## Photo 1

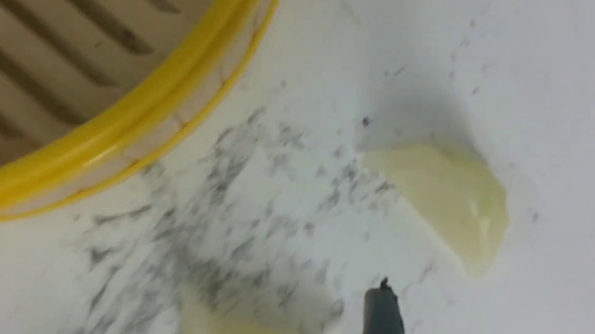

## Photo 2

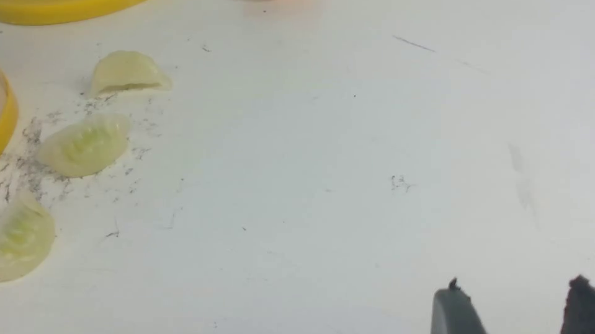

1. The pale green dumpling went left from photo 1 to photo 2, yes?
Yes
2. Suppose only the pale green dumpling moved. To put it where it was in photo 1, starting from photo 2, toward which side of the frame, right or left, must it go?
Right
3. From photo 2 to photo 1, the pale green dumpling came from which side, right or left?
Left
